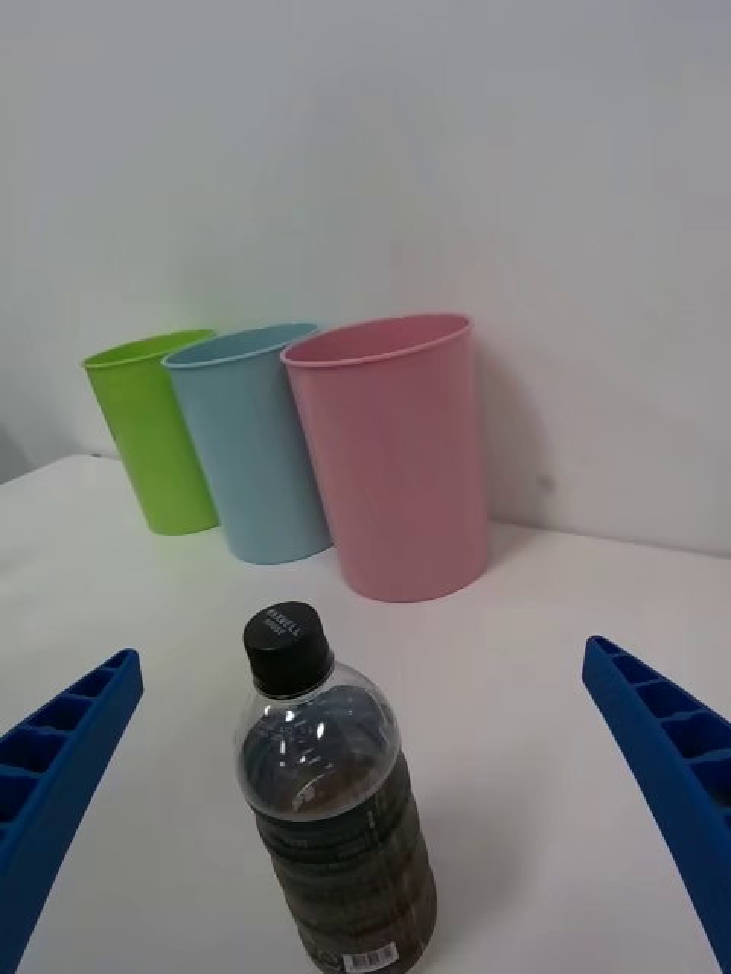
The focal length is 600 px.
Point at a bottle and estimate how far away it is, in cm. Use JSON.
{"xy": [335, 805], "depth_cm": 22.1}
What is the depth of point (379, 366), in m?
0.437
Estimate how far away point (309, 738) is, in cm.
22.4
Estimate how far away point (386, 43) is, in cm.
48.9
